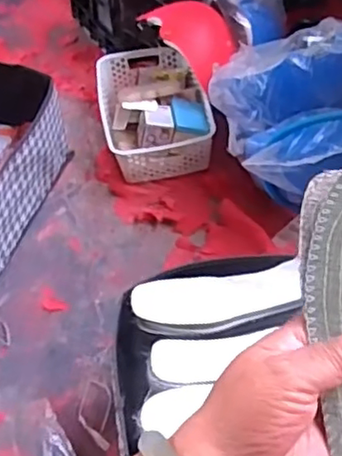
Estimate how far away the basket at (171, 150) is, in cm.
120.6
